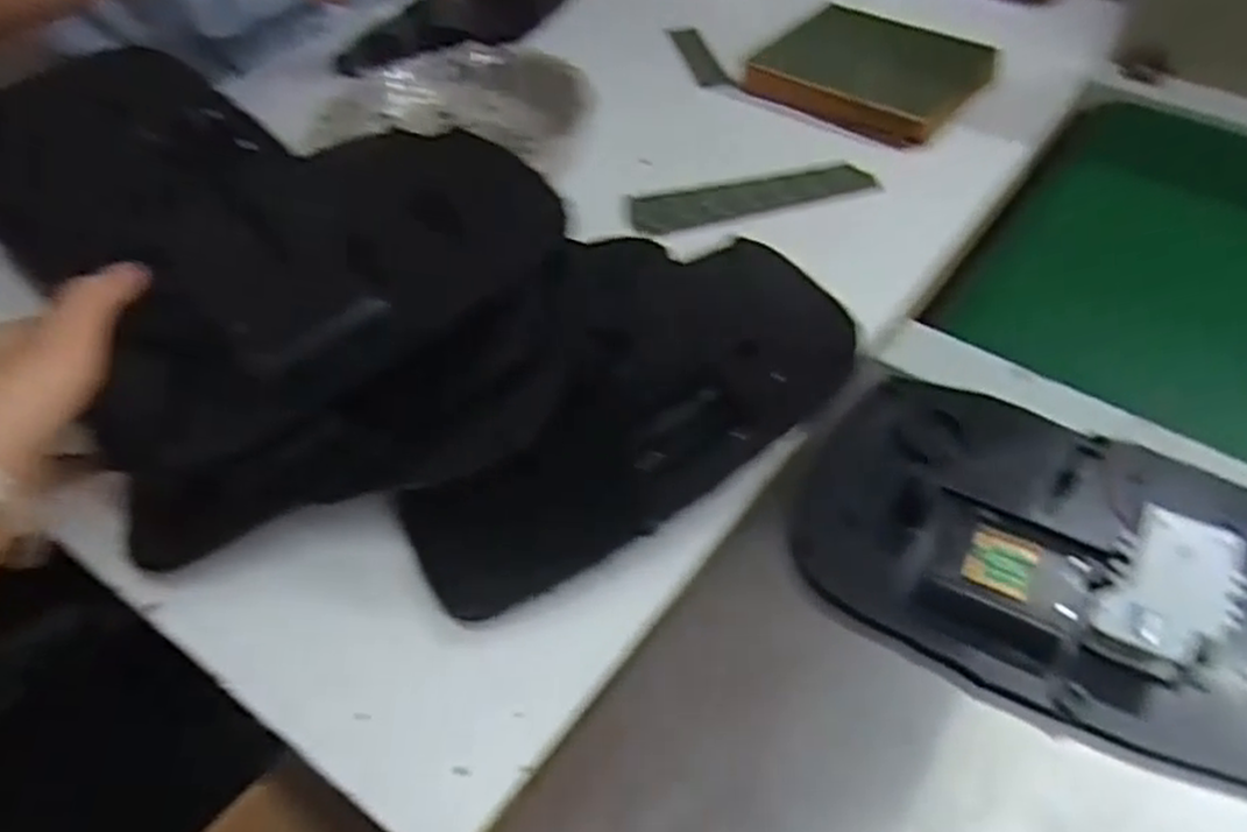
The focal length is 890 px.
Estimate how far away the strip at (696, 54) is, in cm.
73.8
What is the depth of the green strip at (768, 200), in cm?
60.1
